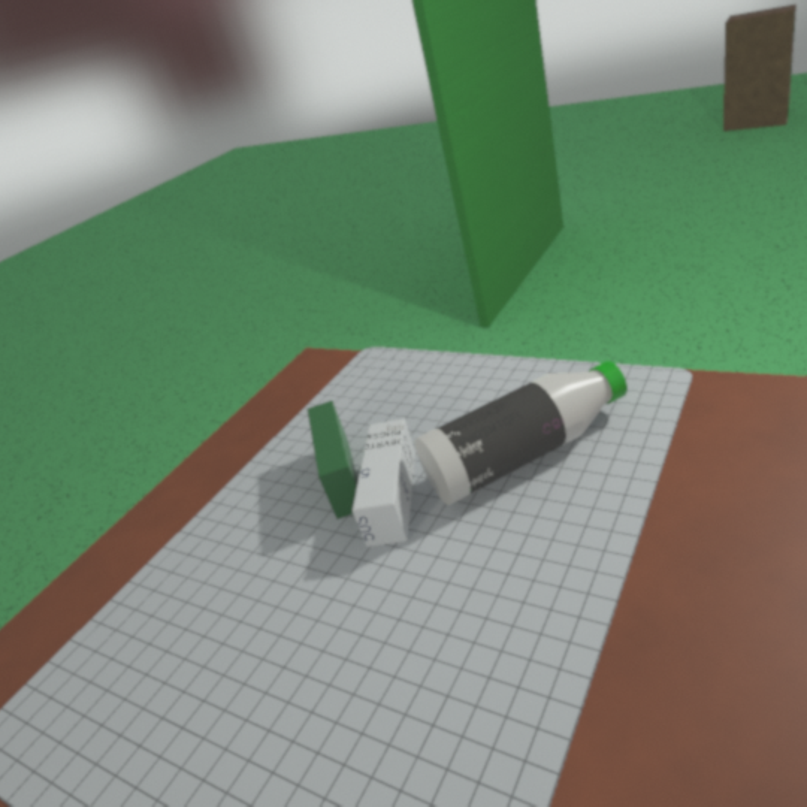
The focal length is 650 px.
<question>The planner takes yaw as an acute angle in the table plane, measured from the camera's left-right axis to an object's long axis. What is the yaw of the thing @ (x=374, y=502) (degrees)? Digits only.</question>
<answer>86</answer>
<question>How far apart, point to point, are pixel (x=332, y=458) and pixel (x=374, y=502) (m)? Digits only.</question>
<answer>0.056</answer>
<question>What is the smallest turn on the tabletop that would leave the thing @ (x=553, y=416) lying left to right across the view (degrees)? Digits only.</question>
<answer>24</answer>
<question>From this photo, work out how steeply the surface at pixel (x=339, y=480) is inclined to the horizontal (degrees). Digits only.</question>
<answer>90</answer>
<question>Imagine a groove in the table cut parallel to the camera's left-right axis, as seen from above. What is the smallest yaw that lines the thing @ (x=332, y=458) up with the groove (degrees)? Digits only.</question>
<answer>78</answer>
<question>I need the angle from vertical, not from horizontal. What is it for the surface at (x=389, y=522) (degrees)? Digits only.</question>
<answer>0</answer>
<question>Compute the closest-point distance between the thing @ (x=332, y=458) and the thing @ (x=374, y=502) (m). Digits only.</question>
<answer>0.006</answer>
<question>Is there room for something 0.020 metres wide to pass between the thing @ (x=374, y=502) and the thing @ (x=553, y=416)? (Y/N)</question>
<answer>N.</answer>
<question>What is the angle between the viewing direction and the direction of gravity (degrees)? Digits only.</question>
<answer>58</answer>
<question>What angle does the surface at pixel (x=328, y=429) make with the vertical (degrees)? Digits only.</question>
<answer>90</answer>
